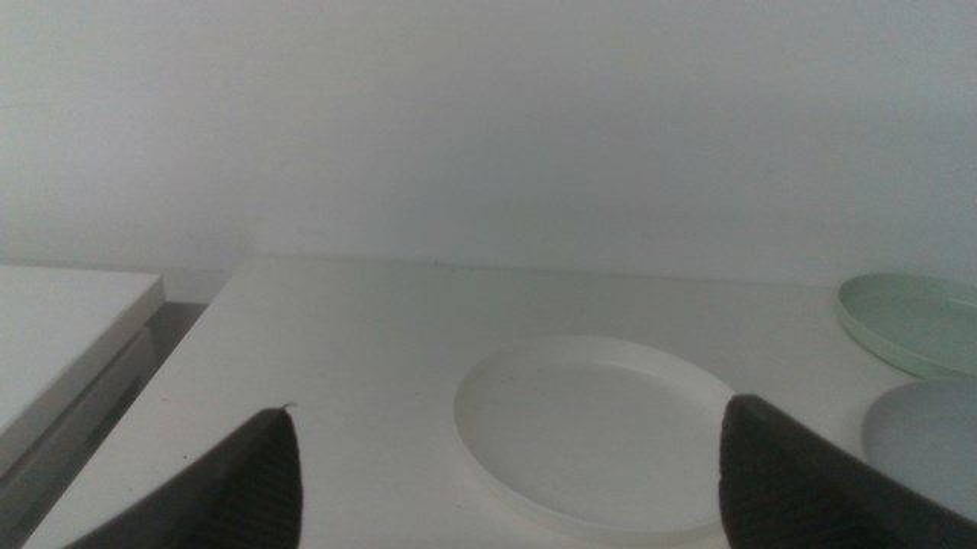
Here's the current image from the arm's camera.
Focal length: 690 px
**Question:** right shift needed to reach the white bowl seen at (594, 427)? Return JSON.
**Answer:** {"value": true}

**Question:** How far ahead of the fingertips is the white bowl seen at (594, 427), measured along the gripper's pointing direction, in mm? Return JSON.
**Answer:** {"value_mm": 276}

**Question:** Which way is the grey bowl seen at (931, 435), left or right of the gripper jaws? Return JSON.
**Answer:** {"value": "right"}

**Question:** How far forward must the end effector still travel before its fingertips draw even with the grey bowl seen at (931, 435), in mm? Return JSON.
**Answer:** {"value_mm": 286}

